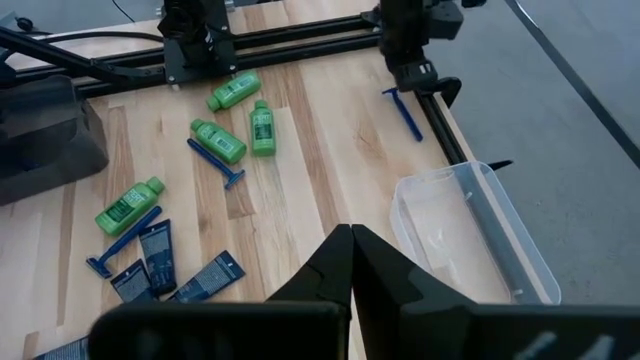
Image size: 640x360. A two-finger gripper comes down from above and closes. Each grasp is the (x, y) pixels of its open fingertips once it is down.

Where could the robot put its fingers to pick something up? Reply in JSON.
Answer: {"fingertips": [[245, 130], [280, 127]]}

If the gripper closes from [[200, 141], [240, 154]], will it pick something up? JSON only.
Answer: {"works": false, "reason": "too_narrow"}

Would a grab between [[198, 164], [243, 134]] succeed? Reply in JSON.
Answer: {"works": true}

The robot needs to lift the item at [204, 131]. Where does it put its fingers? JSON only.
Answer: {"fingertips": [[202, 161], [237, 134]]}

